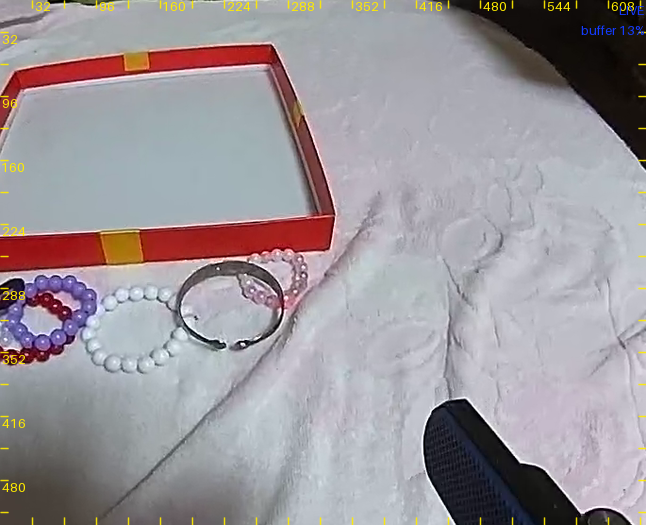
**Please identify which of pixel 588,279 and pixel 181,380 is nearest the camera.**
pixel 181,380

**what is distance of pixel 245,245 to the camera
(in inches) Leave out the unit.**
14.8

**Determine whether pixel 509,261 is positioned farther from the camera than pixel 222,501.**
Yep.

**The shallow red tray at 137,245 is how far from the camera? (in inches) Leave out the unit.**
14.0

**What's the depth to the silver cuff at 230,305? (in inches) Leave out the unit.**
13.8

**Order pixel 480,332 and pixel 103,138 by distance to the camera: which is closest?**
pixel 480,332

